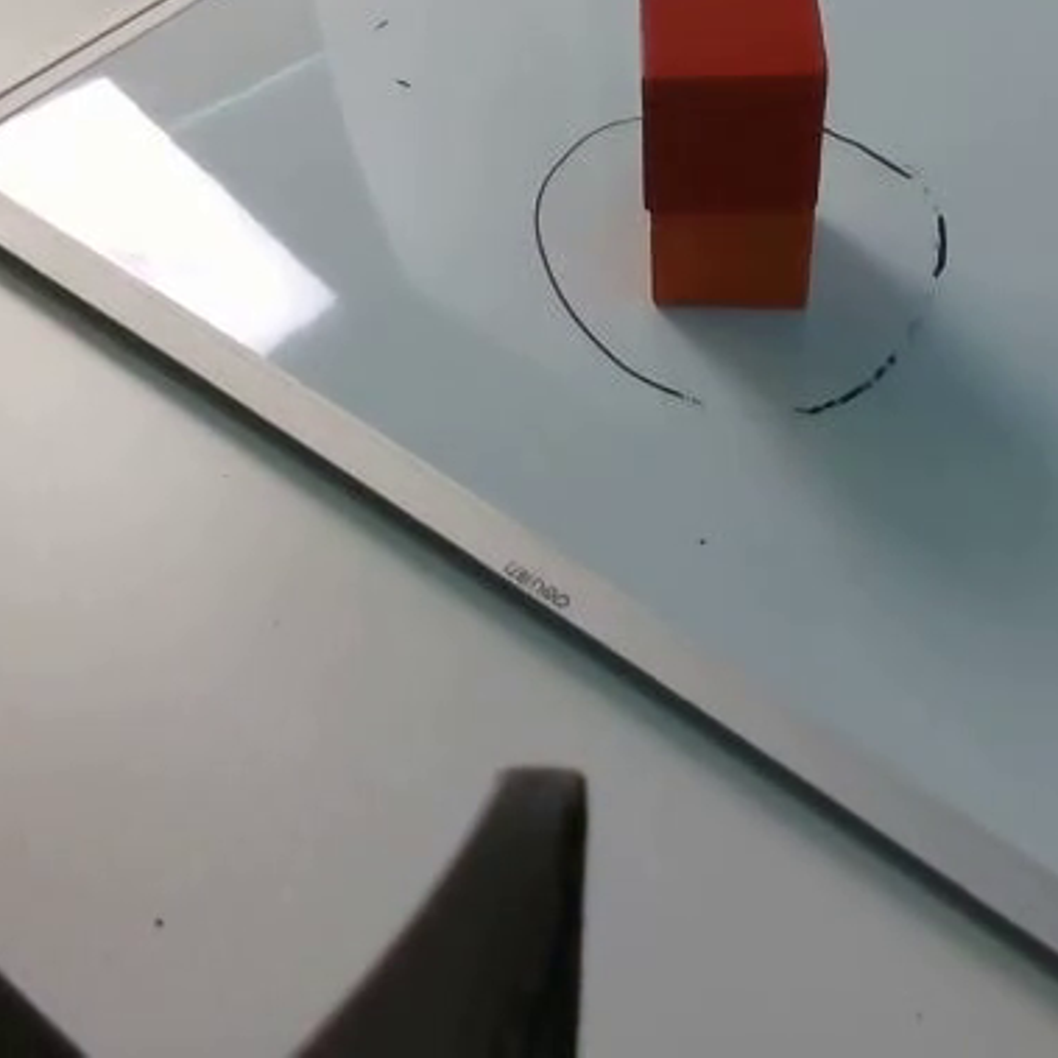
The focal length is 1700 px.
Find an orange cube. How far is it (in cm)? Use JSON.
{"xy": [732, 258], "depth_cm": 51.0}
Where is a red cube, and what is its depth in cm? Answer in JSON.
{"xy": [732, 85], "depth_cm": 45.1}
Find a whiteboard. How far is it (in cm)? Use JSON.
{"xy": [269, 277], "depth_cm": 54.5}
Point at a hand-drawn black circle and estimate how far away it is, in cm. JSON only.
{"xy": [604, 305], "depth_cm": 53.3}
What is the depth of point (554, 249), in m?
0.551
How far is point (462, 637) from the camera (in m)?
0.459
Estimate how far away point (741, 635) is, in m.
0.453
